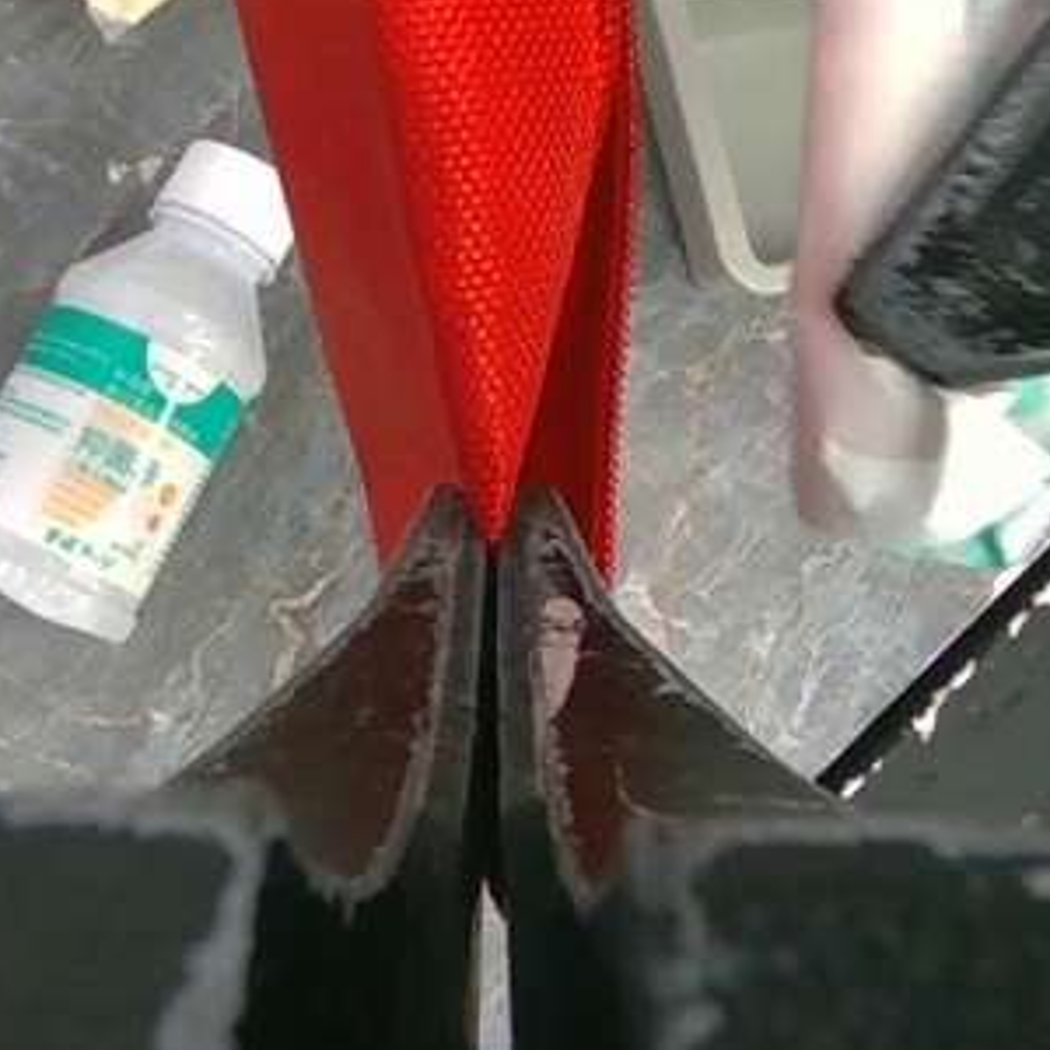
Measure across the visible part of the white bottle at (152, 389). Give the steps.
True size ≈ 4.3 cm
Edges: (38, 324), (229, 434)
Apparent size = √((229 - 38)² + (434 - 324)²) = 220 px
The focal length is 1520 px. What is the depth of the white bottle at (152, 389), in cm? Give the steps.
Depth = focal length × true size / apparent size = 1520 × 4.3 / 220 = 29.7 cm
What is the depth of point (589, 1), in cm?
12.7
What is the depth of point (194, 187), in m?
0.311
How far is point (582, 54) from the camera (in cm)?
12.7
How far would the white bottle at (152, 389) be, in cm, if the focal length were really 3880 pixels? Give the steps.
Depth = focal length × true size / apparent size = 3880 × 4.3 / 220 = 75.8 cm
